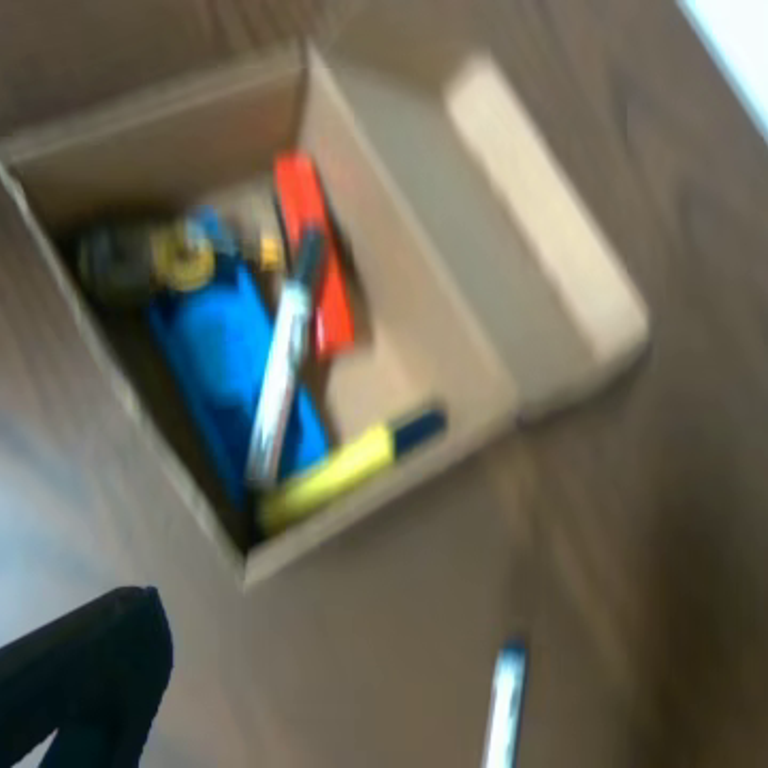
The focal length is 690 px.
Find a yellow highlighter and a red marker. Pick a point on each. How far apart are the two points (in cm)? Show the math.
Yellow highlighter: at (389, 440), depth ≈ 36.6 cm
Red marker: at (293, 169), depth ≈ 36.2 cm
Offset in the image plane ≈ 15.1 cm
Depth offset = 36.6 − 36.2 = 0.4 cm
Distance = √(offset in the image plane² + depth offset²) = √(15.1² + 0.4²) = 15.1 cm
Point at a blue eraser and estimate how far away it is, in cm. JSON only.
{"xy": [214, 323], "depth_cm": 34.6}
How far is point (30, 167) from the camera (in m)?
0.277
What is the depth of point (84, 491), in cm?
33.5
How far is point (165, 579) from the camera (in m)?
0.338
